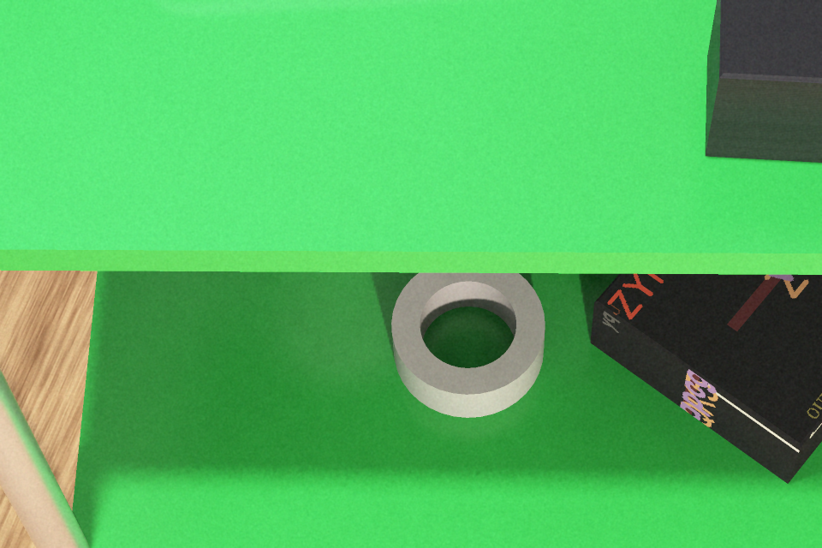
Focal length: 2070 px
| the point at <619, 122> depth (from camera) | 49.3 centimeters |
| the point at <80, 490> z distance from camera | 68.2 centimeters |
| the point at <619, 122> to the point at <696, 470> straight line | 21.5 centimeters |
